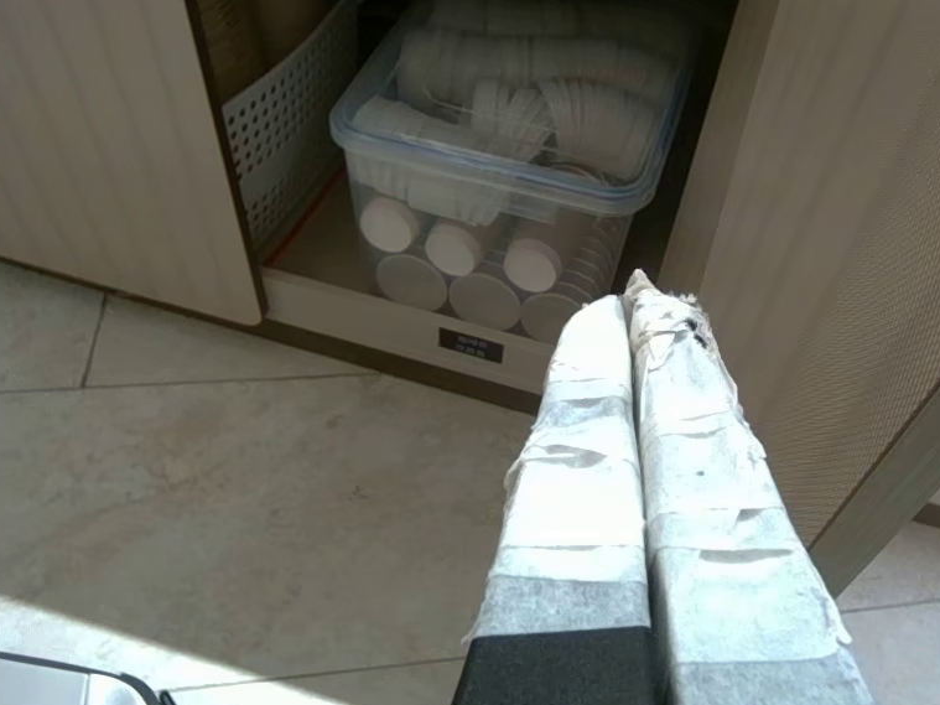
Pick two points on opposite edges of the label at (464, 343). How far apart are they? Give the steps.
True size ≈ 7.1 cm
Opposite edges: (438, 336), (501, 354)
Size in pixels = √((501 − 438)² + (354 − 336)²) = 66 px
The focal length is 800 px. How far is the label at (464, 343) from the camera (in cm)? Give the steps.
Distance from the camera = focal length × true size / size in pixels = 800 × 7.1 / 66 = 86.1 cm
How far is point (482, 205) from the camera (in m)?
0.736
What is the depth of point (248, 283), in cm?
82.5
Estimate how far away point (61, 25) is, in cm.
63.6
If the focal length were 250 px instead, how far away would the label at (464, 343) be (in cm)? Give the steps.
Distance from the camera = focal length × true size / size in pixels = 250 × 7.1 / 66 = 26.9 cm
